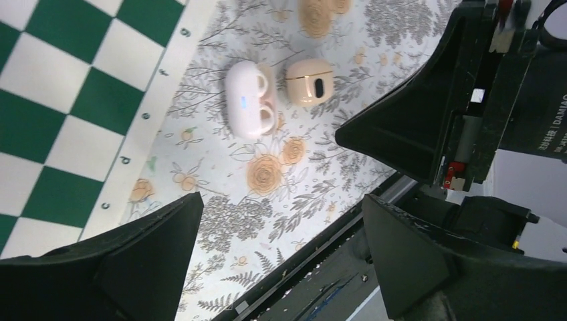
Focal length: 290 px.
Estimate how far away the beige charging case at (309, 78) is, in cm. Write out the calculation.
Real size ≈ 4.5 cm
Endpoints: (308, 59), (311, 105)
Size in pixels = √((311 - 308)² + (105 - 59)²) = 46 px
Depth = focal length × real size / size in pixels = 290 × 4.5 / 46 = 28.4 cm
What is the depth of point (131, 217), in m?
0.229
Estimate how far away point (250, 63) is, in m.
0.247
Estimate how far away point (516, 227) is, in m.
0.328
